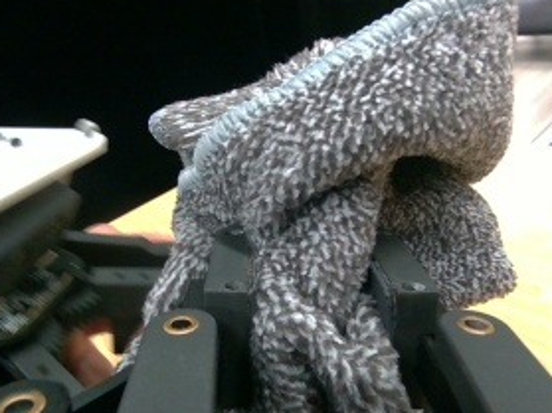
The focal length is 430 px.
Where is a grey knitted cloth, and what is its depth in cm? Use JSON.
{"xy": [337, 153], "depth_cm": 7.8}
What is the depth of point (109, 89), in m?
0.878
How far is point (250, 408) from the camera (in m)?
0.080
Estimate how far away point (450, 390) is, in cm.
6.6
